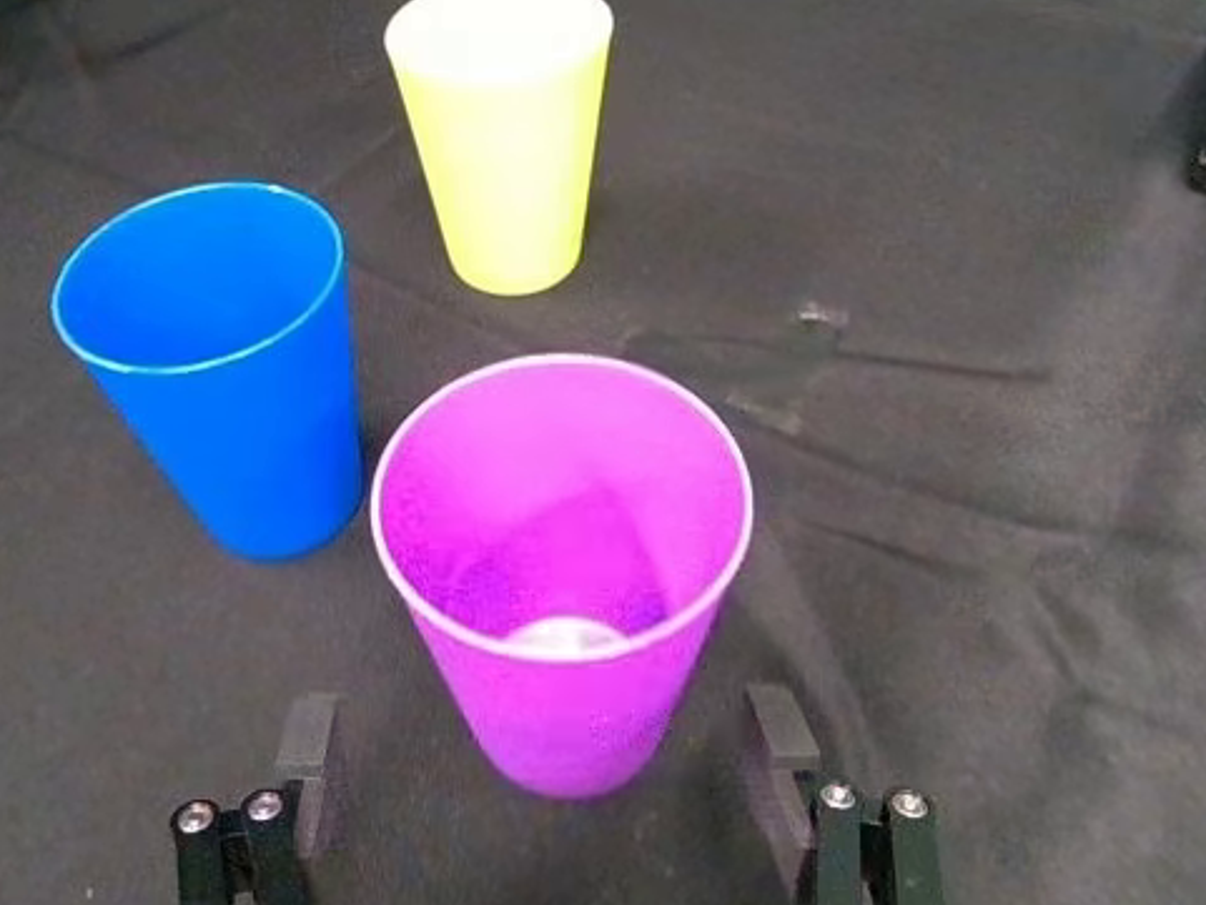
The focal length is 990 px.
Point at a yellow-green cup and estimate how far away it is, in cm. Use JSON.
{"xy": [495, 48], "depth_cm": 29.9}
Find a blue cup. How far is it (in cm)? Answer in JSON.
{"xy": [199, 307], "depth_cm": 25.2}
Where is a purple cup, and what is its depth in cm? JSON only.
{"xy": [560, 507], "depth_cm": 21.2}
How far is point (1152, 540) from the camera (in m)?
0.244
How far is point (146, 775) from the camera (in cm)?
22.3
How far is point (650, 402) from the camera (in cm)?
18.2
